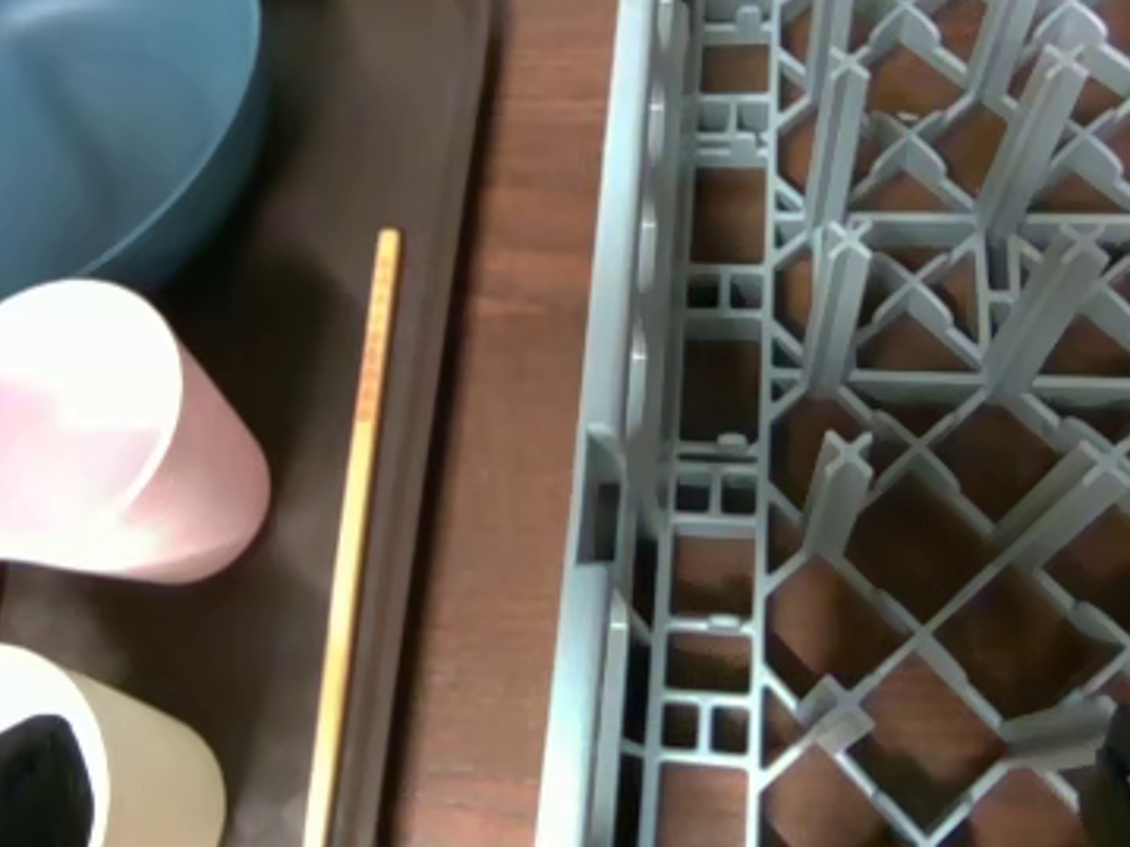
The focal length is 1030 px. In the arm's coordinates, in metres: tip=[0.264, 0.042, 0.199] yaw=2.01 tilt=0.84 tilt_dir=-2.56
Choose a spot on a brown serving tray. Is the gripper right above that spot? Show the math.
Brown serving tray: at (379, 1)
Spot straight below the gripper: (686, 837)
Error right in the picture ≈ -0.110 m
Error up in the picture ≈ 0.310 m
Picture right, in the arm's axes = (cos(yaw), sin(yaw)) = (cos(2.01), sin(2.01)) = (-0.425, 0.905)
Picture up, in the arm's axes = (-sin(yaw), cos(yaw)) = (-0.905, -0.425)
Move = error right × picture right + error up × picture up = -0.110 × (-0.425, 0.905) + 0.310 × (-0.905, -0.425) = (-0.234, -0.231) m
Target = tip + move = (0.264, 0.042) + (-0.234, -0.231) = (0.030, -0.189) m
Distance to move = √((-0.234)² + (-0.231)²) = 0.329 m
Lined up (within 0.02 m)? 0.329 ≥ 0.02, so no
